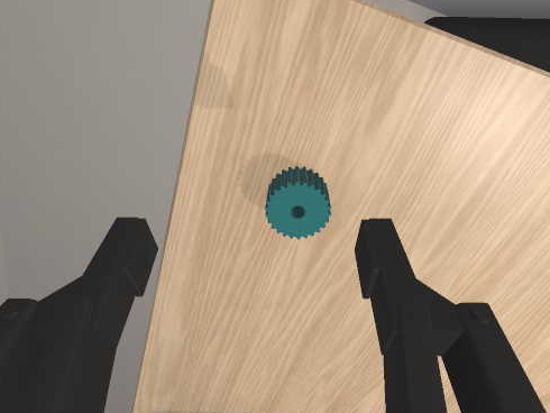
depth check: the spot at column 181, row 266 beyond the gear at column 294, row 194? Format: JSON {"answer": true}
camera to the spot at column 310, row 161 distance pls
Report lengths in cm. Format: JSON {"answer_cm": 17.5}
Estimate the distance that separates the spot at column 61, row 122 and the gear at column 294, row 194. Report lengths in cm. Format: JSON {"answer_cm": 96.3}
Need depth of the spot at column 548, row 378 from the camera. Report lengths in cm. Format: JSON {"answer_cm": 25.0}
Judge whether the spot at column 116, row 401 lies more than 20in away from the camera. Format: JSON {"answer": true}
